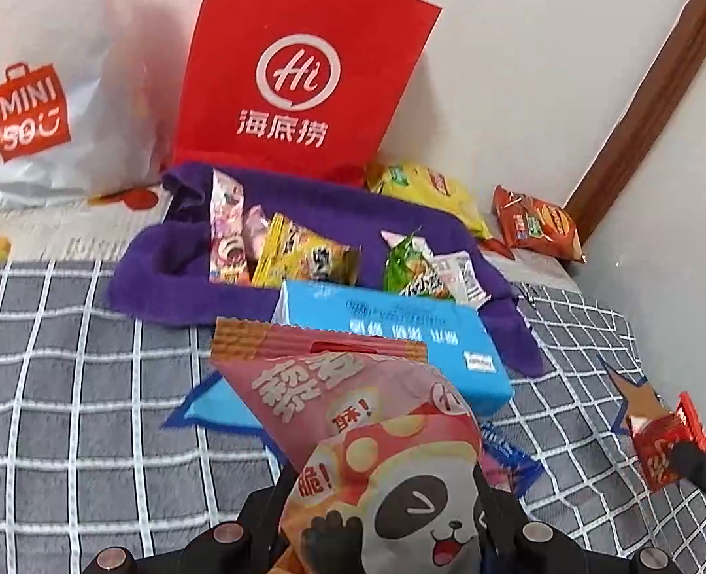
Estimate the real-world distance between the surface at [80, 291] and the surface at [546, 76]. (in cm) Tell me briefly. I'd say 65.3 centimetres.
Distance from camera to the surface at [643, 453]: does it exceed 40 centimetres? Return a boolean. False
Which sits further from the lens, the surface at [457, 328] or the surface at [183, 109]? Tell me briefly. Probably the surface at [183, 109].
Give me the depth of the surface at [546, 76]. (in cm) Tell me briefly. It's about 51.5 centimetres away.
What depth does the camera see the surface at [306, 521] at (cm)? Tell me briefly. 6.8 centimetres from the camera.
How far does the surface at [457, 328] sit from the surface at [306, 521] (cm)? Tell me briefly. 22.5 centimetres or so.
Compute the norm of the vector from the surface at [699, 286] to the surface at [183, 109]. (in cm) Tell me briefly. Best guess: 74.5 centimetres.
